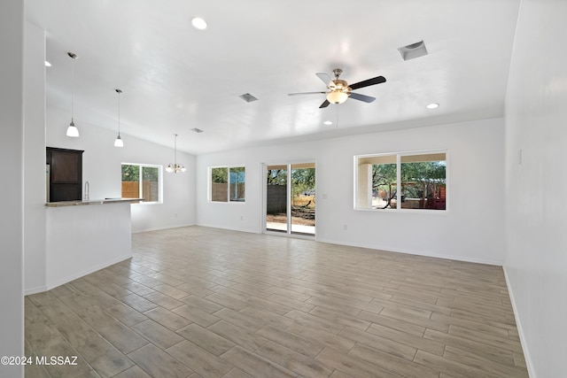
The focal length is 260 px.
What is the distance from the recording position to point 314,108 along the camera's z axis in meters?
4.71

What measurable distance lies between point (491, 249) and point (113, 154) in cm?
911

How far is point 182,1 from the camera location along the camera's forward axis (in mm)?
2461

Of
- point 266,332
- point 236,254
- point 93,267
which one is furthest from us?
point 236,254

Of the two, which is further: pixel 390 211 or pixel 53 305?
pixel 390 211

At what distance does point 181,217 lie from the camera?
9.12m

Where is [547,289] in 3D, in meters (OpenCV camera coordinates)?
(1.49, 0.57, 1.48)

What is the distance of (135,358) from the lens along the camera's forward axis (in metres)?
2.02

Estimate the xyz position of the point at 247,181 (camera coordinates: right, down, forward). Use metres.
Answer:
(-1.12, -0.25, 8.21)

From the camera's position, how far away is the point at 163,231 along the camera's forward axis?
8.12m

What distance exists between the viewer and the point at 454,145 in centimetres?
498

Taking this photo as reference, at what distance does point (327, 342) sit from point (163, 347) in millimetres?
1367

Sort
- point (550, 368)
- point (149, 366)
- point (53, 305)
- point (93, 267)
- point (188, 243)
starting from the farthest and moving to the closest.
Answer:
point (188, 243) > point (93, 267) > point (53, 305) > point (149, 366) > point (550, 368)

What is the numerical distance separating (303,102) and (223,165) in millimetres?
5021

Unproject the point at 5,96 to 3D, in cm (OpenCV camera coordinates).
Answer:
(-141, -47, 133)

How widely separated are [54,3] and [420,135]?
5.86 m

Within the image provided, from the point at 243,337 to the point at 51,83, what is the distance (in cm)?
564

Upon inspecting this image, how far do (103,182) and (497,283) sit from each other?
8.73 meters

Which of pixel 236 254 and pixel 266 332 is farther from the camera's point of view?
pixel 236 254

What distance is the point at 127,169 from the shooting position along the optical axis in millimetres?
7848

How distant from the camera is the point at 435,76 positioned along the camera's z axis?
11.1ft

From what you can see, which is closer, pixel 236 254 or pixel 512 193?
pixel 512 193

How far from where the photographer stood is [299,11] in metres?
2.44
